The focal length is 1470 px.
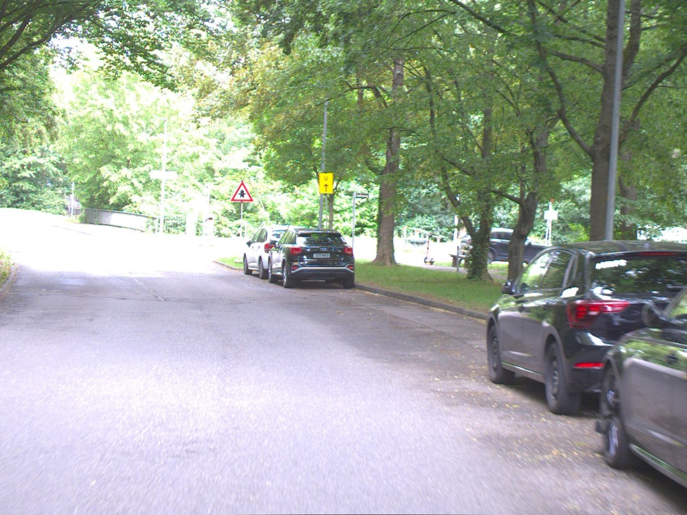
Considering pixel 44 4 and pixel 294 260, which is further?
pixel 294 260

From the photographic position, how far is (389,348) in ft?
62.5

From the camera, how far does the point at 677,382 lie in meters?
7.81

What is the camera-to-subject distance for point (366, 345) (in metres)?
19.6

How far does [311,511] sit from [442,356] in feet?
33.0

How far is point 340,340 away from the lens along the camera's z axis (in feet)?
66.9

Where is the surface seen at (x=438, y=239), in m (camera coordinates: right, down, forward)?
(4.55, -0.84, 70.38)

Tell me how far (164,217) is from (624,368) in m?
69.6

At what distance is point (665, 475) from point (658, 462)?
0.80 m

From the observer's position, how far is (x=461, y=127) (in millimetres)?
38004

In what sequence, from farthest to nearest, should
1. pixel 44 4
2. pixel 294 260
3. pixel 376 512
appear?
pixel 294 260
pixel 44 4
pixel 376 512

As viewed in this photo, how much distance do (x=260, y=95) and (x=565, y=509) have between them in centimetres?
3928

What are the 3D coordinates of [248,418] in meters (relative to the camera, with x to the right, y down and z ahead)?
(-0.78, 1.30, 12.01)

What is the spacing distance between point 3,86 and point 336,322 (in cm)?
1381

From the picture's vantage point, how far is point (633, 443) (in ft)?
29.8

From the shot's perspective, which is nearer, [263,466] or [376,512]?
[376,512]

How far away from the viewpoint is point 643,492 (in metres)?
8.73

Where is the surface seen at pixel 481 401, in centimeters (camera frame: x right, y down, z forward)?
(126, 130, 1339)

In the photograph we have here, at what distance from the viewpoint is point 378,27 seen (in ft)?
86.2

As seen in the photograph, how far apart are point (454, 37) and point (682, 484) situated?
88.8ft

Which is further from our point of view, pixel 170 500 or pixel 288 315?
pixel 288 315

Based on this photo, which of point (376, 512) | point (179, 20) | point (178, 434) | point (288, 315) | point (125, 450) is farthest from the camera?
point (179, 20)

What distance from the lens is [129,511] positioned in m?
7.98
